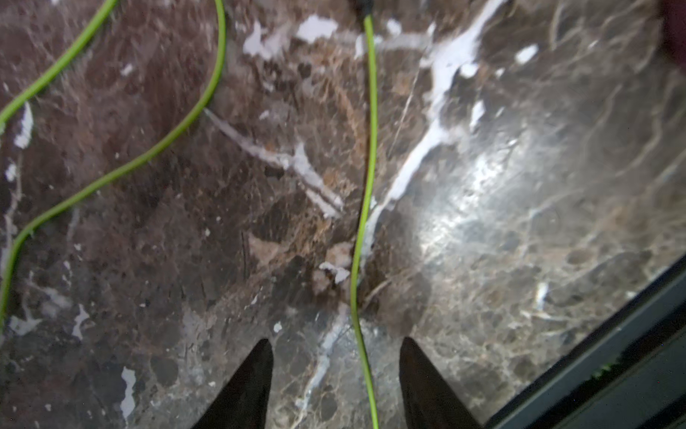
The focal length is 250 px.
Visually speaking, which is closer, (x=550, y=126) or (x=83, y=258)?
(x=550, y=126)

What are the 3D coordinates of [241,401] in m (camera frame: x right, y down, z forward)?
(-0.027, 0.047, 0.068)

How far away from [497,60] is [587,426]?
0.150m

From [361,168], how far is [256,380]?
0.258 feet

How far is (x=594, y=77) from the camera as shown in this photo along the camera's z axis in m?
0.091

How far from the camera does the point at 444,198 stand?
0.103 meters

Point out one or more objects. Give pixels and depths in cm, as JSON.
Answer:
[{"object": "table", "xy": [525, 224], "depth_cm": 10.2}]

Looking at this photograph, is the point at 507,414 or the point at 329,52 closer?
the point at 329,52

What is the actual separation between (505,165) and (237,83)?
111 millimetres

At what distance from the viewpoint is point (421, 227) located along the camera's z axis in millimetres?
106

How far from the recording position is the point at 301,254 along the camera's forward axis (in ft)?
0.367

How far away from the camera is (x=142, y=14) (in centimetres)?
9.8

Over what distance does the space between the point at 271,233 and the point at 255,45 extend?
72mm

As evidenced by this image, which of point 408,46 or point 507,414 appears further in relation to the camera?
point 507,414

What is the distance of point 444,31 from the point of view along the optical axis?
0.092 m

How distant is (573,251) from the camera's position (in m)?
0.103

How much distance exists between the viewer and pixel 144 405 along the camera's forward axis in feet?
0.440

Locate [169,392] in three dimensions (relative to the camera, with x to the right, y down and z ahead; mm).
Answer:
(-91, 88, 131)
